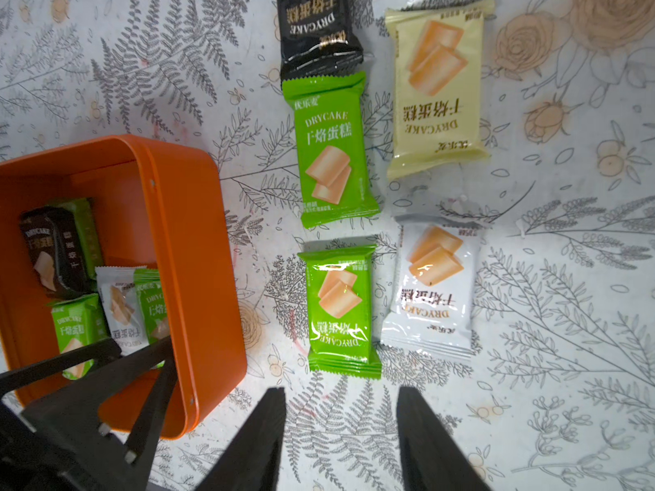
Prompt: Find the depth of the point at column 177, row 449. Reply in plain English.
Response: Roughly 27.4cm from the viewpoint.

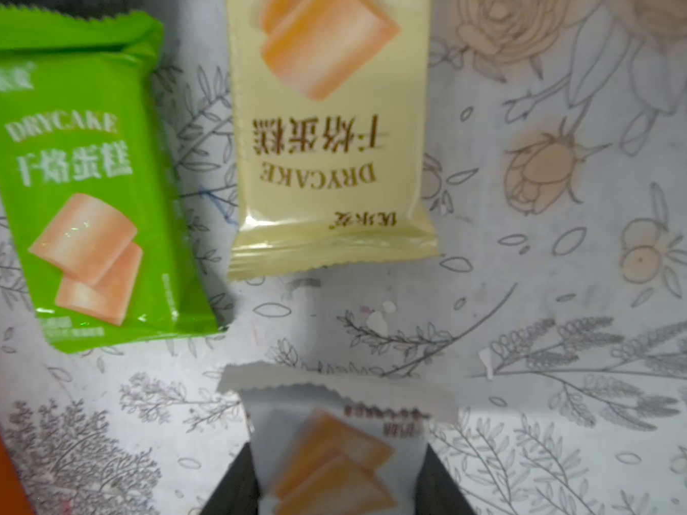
Prompt: Find the depth of the point at column 451, row 180. Reply in plain English.
Response: Roughly 9.3cm from the viewpoint.

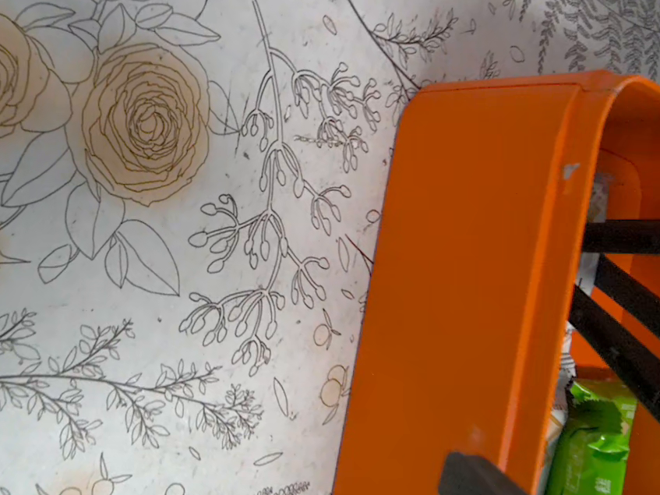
Prompt: Find the depth of the point at column 165, row 460. Reply in plain English.
Response: Roughly 15.1cm from the viewpoint.

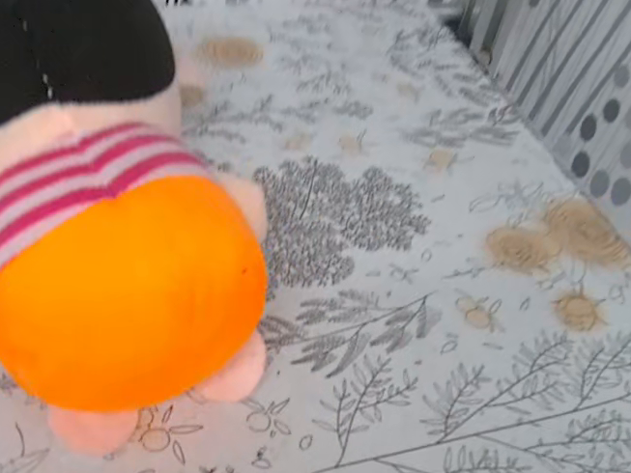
Prompt: Find the depth of the point at column 74, row 283. Reply in plain English.
Response: Roughly 18.0cm from the viewpoint.

